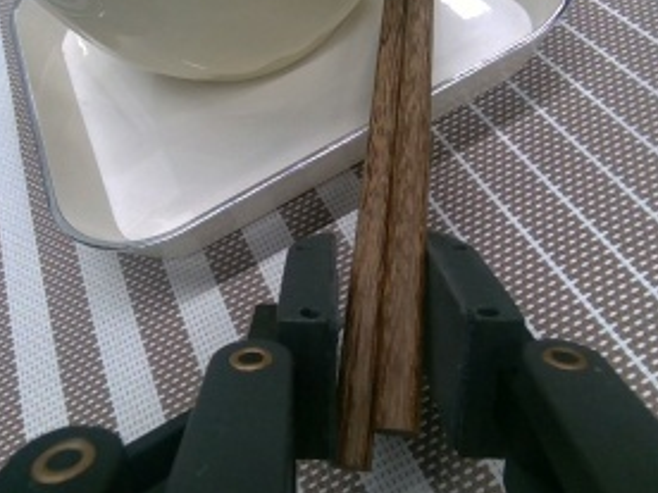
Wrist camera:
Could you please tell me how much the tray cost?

The photo can't show that.

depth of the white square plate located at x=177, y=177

Somewhere near 15.0 cm.

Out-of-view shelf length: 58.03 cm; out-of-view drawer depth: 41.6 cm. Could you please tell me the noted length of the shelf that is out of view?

58.03 cm

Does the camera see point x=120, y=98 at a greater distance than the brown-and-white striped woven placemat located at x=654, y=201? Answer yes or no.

Yes

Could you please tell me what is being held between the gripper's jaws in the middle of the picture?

It is a pair of wooden chopsticks.

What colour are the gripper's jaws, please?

Mostly black.

